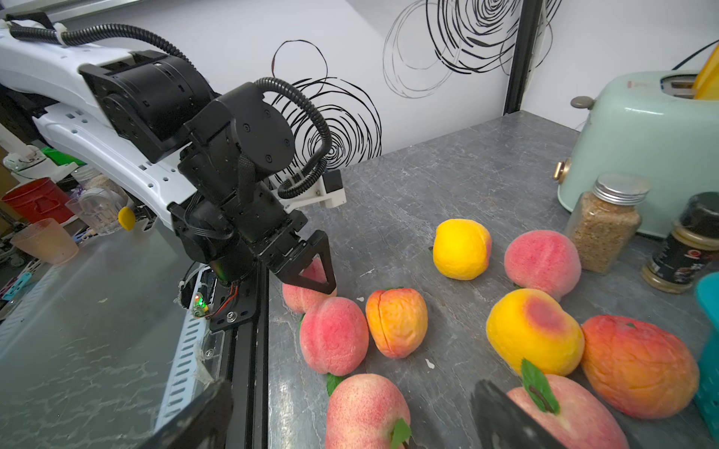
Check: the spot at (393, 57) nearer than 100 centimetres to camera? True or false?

true

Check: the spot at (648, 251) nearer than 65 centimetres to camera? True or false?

true

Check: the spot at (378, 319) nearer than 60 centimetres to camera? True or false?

true

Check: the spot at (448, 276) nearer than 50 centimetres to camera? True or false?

true

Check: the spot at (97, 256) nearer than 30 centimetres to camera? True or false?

false

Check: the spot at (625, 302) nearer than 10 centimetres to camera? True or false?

false

